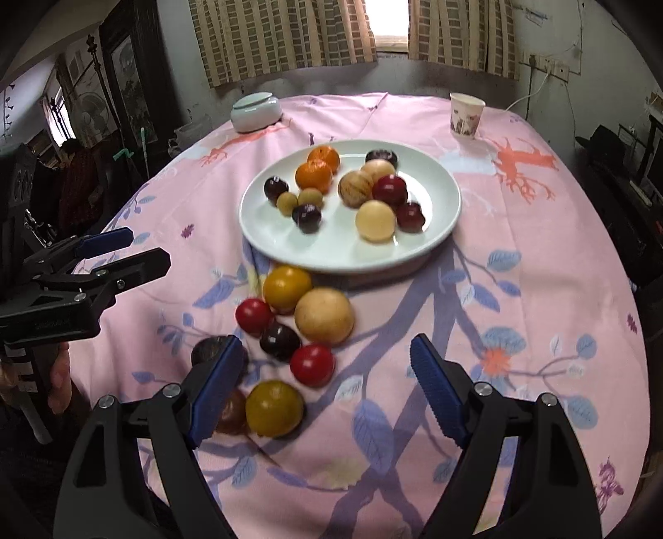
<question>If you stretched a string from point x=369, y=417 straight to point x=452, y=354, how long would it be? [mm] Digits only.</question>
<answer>79</answer>
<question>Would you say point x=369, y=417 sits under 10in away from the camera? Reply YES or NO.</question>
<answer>YES.</answer>
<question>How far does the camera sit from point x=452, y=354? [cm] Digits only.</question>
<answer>17.3</answer>
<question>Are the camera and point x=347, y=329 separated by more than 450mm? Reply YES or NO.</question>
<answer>NO.</answer>
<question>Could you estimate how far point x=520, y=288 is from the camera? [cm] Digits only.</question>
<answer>19.4</answer>
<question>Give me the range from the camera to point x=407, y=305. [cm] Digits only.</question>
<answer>20.9</answer>
